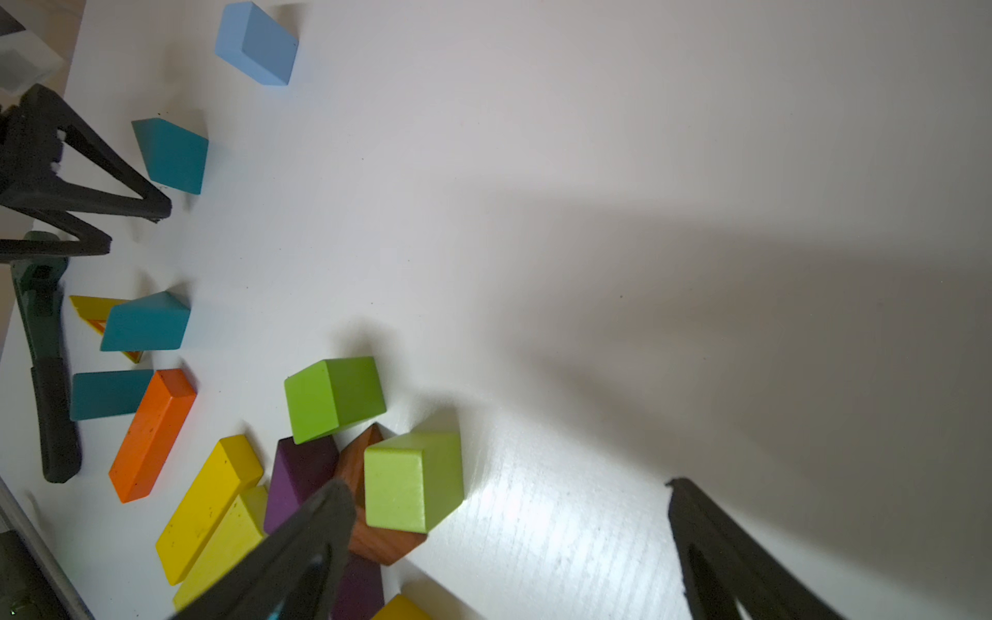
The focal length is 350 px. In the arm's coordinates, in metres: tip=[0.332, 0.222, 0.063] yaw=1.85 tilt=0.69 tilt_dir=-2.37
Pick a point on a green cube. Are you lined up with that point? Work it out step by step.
Green cube: pixel (415, 489)
Going straight down, the gripper lands at: (549, 451)
Gap right in the image ≈ -0.046 m
Gap up in the image ≈ -0.011 m
Image right, in the arm's axes = (cos(yaw), sin(yaw)) = (cos(1.85), sin(1.85)) = (-0.276, 0.961)
Image up, in the arm's axes = (-sin(yaw), cos(yaw)) = (-0.961, -0.276)
Move = gap right × image right + gap up × image up = -0.046 × (-0.276, 0.961) + (-0.011) × (-0.961, -0.276) = (0.023, -0.041) m
Goal = tip + move = (0.332, 0.222) + (0.023, -0.041) = (0.355, 0.181) m
Distance to move = √(0.023² + (-0.041)²) = 0.047 m
Lined up (within 0.02 m)? 0.047 ≥ 0.02, so no
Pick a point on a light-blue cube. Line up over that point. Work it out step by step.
Light-blue cube: pixel (256, 44)
Going straight down, the gripper lands at: (549, 451)
Gap right in the image ≈ -0.171 m
Gap up in the image ≈ 0.212 m
Image right, in the arm's axes = (cos(yaw), sin(yaw)) = (cos(1.85), sin(1.85)) = (-0.276, 0.961)
Image up, in the arm's axes = (-sin(yaw), cos(yaw)) = (-0.961, -0.276)
Move = gap right × image right + gap up × image up = -0.171 × (-0.276, 0.961) + 0.212 × (-0.961, -0.276) = (-0.157, -0.223) m
Goal = tip + move = (0.332, 0.222) + (-0.157, -0.223) = (0.175, -0.001) m
Distance to move = √((-0.157)² + (-0.223)²) = 0.273 m
Lined up before the move (within 0.02 m)? 0.273 ≥ 0.02, so no
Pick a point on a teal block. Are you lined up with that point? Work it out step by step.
Teal block: pixel (173, 149)
Going straight down, the gripper lands at: (549, 451)
Gap right in the image ≈ -0.258 m
Gap up in the image ≈ 0.170 m
Image right, in the arm's axes = (cos(yaw), sin(yaw)) = (cos(1.85), sin(1.85)) = (-0.276, 0.961)
Image up, in the arm's axes = (-sin(yaw), cos(yaw)) = (-0.961, -0.276)
Move = gap right × image right + gap up × image up = -0.258 × (-0.276, 0.961) + 0.170 × (-0.961, -0.276) = (-0.092, -0.295) m
Goal = tip + move = (0.332, 0.222) + (-0.092, -0.295) = (0.240, -0.073) m
Distance to move = √((-0.092)² + (-0.295)²) = 0.309 m
Lined up (within 0.02 m)? 0.309 ≥ 0.02, so no
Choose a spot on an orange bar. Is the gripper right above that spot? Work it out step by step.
Orange bar: pixel (170, 394)
Going straight down, the gripper lands at: (549, 451)
Gap right in the image ≈ -0.249 m
Gap up in the image ≈ 0.013 m
Image right, in the arm's axes = (cos(yaw), sin(yaw)) = (cos(1.85), sin(1.85)) = (-0.276, 0.961)
Image up, in the arm's axes = (-sin(yaw), cos(yaw)) = (-0.961, -0.276)
Move = gap right × image right + gap up × image up = -0.249 × (-0.276, 0.961) + 0.013 × (-0.961, -0.276) = (0.056, -0.243) m
Goal = tip + move = (0.332, 0.222) + (0.056, -0.243) = (0.388, -0.021) m
Distance to move = √(0.056² + (-0.243)²) = 0.249 m
Lined up (within 0.02 m)? 0.249 ≥ 0.02, so no
